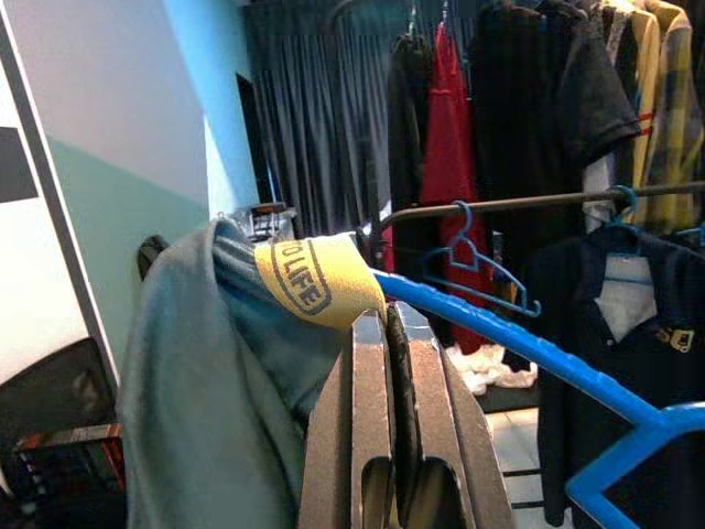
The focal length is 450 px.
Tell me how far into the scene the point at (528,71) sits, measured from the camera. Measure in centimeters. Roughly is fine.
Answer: 91 cm
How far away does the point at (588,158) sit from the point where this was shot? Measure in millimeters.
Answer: 878 mm
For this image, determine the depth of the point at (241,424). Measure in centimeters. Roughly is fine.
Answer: 12 cm
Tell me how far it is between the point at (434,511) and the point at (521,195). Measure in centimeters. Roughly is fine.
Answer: 93 cm
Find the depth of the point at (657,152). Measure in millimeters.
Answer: 864 mm
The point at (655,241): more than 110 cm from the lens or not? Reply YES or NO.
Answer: NO
